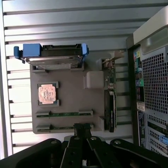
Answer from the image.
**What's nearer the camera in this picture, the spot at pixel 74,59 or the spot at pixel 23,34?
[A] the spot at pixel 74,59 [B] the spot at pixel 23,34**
A

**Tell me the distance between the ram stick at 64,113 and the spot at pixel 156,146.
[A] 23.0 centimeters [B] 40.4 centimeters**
A

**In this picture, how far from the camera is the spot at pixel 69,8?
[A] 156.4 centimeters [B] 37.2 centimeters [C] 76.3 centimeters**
B

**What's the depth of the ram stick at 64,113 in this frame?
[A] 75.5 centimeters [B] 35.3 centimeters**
B

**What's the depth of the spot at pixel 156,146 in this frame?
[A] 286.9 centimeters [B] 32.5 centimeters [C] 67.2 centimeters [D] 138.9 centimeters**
B

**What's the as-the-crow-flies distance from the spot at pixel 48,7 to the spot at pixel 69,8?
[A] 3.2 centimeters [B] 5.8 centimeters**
B

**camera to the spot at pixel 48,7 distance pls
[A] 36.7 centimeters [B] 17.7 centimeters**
A

